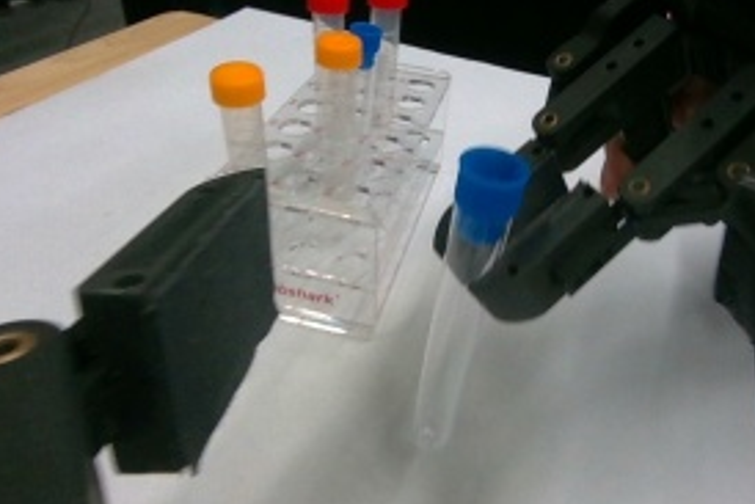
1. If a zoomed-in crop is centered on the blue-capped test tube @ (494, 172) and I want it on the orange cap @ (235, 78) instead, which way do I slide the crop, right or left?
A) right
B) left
B
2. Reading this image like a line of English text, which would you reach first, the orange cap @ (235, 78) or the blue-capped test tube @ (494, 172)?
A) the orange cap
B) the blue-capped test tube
A
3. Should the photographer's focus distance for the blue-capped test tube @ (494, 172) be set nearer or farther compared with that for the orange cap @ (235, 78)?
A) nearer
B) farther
A
